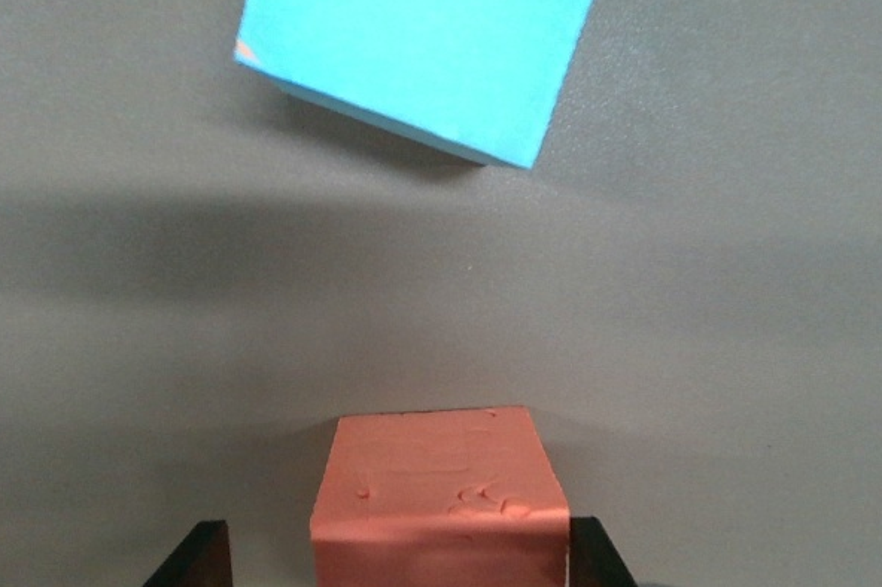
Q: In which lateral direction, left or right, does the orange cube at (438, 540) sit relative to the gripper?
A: Right.
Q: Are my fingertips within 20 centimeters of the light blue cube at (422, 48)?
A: Yep.
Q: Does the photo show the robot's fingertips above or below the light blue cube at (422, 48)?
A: Below.
